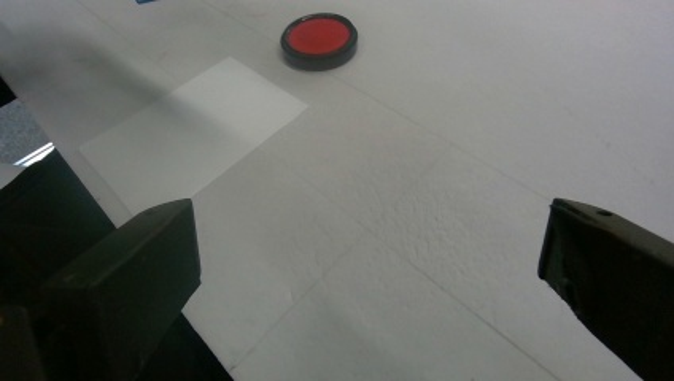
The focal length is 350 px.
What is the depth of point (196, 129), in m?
0.269
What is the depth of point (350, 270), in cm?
20.1
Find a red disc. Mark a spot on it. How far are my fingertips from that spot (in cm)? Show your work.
Where the fingertips would meet: at (363, 210), depth ≈ 11.2 cm
Red disc: at (318, 35), depth ≈ 30.7 cm
Ahead = object depth − fingertip depth = 30.7 − 11.2 = 19.5 cm
Right of the fingertips ≈ -2.5 cm
Down from the fingertips ≈ -14.4 cm
Total distance = √(ahead² + right² + down²) = √(19.5² + (-2.5)² + (-14.4)²) = 24.4 cm
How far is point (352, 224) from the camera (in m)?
0.217
